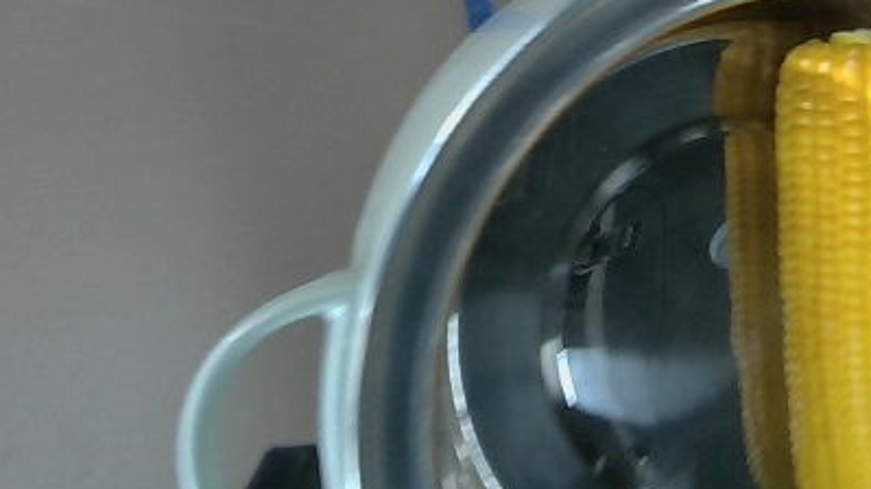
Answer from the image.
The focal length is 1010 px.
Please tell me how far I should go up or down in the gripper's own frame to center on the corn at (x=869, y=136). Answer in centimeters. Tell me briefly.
Move the gripper 3.7 centimeters up.

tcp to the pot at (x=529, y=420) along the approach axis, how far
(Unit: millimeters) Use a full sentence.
The approach-axis offset between the TCP and the pot at (x=529, y=420) is 140 millimeters.

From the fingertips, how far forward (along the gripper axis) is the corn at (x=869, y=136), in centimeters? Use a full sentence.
Along where the gripper points, the separation between its tips and the corn at (x=869, y=136) is 10.9 centimeters.

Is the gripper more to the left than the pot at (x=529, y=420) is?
No.

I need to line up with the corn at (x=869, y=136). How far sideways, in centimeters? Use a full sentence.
The left/right displacement of the corn at (x=869, y=136) relative to the tool tip is 7.3 centimeters to the right.

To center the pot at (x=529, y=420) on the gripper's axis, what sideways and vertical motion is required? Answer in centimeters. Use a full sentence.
Move the gripper 1.7 centimeters to the left and 5.4 centimeters down.

